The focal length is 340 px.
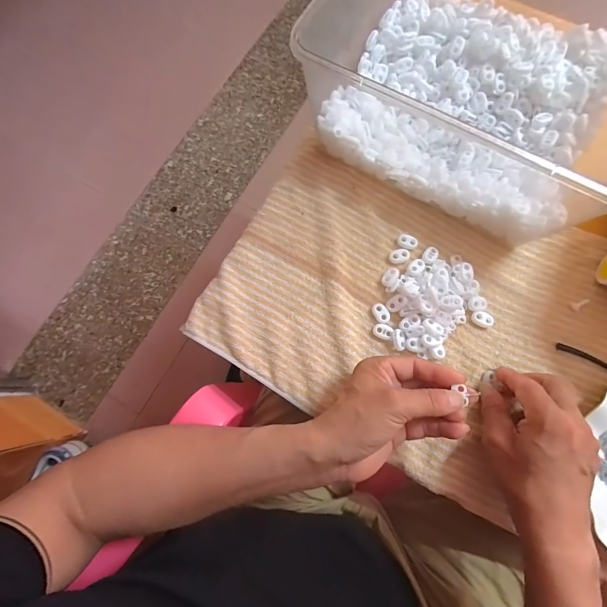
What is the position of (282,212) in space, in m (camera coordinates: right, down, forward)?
(-0.024, -0.106, 0.400)

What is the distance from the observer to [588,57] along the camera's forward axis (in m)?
0.369

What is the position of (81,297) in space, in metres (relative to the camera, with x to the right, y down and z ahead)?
(-0.581, -0.016, 0.901)

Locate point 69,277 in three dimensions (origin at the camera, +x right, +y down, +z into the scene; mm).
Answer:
(-812, -90, 1194)

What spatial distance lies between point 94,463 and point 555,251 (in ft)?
1.645

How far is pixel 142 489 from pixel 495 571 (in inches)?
14.18

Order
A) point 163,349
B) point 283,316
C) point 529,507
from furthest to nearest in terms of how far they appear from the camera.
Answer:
point 163,349 > point 283,316 > point 529,507

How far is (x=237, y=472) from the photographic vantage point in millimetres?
274

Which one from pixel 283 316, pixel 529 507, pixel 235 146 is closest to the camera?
pixel 529 507

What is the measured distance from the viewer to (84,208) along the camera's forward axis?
1202 millimetres

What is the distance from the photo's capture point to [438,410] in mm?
275

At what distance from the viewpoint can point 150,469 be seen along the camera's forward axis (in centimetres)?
29.1

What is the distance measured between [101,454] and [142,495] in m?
0.051

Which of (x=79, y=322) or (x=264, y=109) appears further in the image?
(x=264, y=109)

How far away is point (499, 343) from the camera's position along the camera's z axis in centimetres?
36.1

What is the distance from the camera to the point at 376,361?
30.9 cm

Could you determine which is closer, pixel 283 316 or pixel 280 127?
pixel 283 316

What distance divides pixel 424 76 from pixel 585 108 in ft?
0.565

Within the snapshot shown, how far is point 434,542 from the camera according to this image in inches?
16.43

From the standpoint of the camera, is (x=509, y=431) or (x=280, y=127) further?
(x=280, y=127)

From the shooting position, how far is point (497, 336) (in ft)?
1.191

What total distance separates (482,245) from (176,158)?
35.74 inches

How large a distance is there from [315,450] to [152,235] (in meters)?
0.843
